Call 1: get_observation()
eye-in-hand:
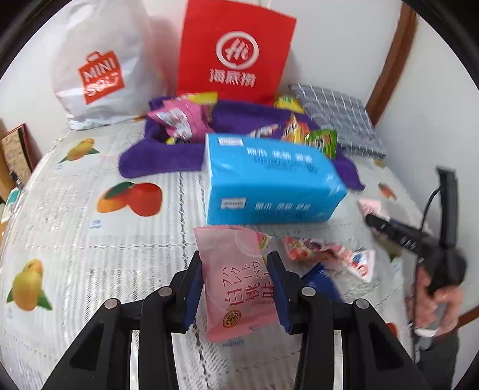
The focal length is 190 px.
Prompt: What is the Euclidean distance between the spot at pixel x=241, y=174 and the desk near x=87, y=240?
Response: 16.9 cm or so.

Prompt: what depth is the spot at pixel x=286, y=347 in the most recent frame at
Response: I'd say 11.1 cm.

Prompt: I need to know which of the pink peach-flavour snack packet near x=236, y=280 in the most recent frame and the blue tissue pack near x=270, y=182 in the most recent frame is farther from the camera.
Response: My answer is the blue tissue pack.

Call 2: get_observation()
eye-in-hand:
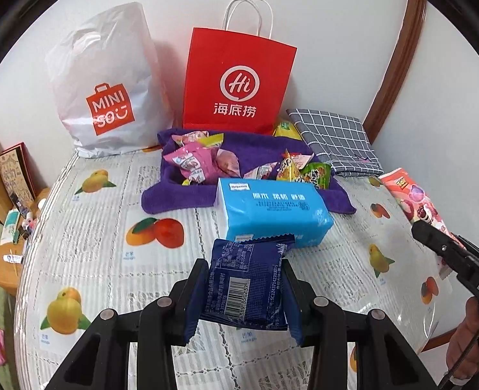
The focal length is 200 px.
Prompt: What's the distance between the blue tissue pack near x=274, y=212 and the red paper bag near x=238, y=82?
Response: Best guess: 29.7 cm.

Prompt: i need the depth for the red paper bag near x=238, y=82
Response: Depth: 37.6 cm.

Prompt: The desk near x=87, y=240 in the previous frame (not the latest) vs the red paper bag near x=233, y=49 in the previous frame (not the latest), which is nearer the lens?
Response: The desk is closest.

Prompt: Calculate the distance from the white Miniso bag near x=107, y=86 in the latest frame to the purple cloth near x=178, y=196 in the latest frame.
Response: About 25.6 cm, straight-line.

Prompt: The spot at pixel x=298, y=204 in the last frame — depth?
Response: 25.9 cm, roughly.

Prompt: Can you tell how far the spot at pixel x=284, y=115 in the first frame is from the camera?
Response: That's 40.6 cm.

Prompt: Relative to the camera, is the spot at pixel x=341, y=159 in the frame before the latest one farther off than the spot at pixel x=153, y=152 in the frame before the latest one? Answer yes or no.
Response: yes

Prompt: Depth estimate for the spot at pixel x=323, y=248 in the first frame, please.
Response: Maybe 16.2 cm.

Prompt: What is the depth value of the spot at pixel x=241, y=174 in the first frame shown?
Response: Around 16.2 cm.

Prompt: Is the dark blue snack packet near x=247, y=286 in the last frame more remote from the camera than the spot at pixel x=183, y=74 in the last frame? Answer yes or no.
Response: no

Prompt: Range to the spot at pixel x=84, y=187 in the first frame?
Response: Roughly 18.2 cm from the viewpoint.

